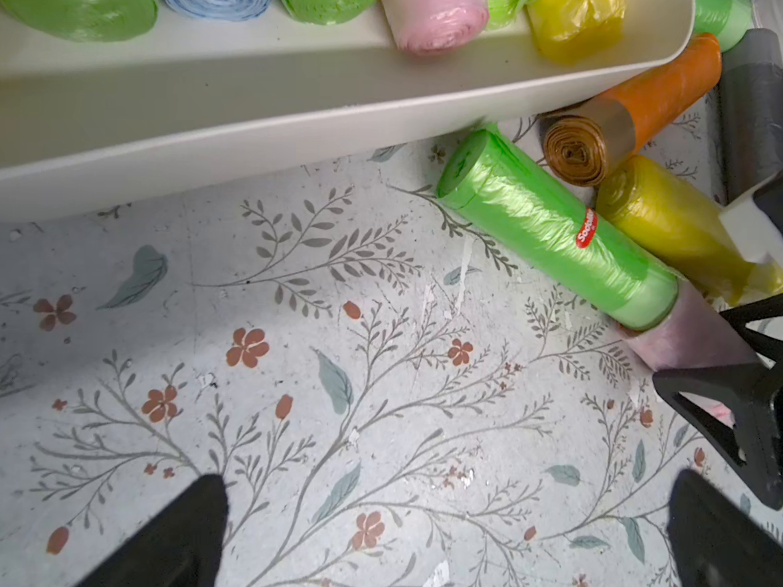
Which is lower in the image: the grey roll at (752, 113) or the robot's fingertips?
The robot's fingertips are lower in the image.

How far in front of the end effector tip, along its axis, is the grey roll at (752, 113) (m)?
I'd say 0.284 meters.

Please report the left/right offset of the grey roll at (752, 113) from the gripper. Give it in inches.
Approximately 9.3 inches to the right.

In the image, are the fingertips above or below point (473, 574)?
The fingertips appear above point (473, 574) in the image.

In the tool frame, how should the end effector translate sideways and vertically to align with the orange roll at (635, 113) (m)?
Aligning the claw with the orange roll at (635, 113) in the tool frame takes 0.111 meters to the right and 0.033 meters up.

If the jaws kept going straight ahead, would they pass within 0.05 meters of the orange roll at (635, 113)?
no

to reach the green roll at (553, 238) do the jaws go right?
yes

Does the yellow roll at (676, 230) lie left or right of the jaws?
Right!

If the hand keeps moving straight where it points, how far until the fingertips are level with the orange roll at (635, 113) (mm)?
Looks like 201 millimeters.

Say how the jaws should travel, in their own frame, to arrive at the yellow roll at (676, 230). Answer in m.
Shift 0.138 meters to the right, 0.026 meters down and 0.178 meters forward.

